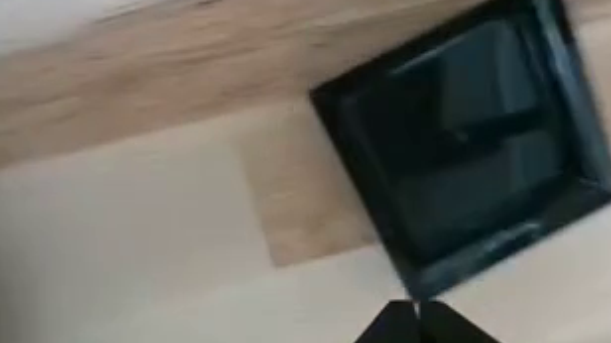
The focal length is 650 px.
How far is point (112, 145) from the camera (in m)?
0.151
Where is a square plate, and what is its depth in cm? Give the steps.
Location: (473, 133)
Edges: (361, 199), (590, 83)
Apparent size = √((590 − 361)² + (199 − 83)²) = 257 px
Real size ≈ 6.5 cm
Distance from the camera = focal length × real size ÷ apparent size = 650 × 6.5 ÷ 257 = 16.4 cm
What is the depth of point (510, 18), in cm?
15.5
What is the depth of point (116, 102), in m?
0.148
